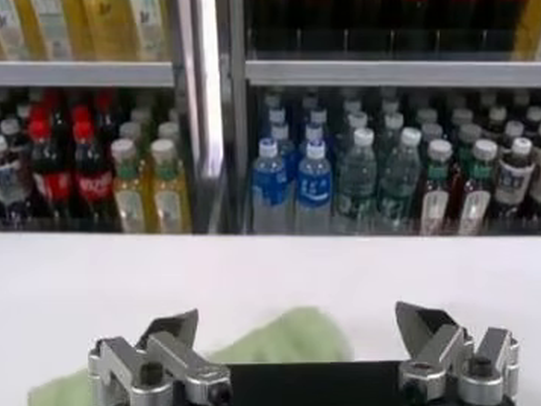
The distance between the lens and the point at [140, 24] is seventy-six centimetres.
Between the point at [187, 297] and the point at [520, 238], the lens is nearest to the point at [187, 297].
The distance between the lens and the point at [58, 8] is seventy-five centimetres.
The point at [529, 171] lies at roughly eighty-five centimetres from the camera.
As for the point at [82, 382] and the point at [467, 118], the farther away is the point at [467, 118].
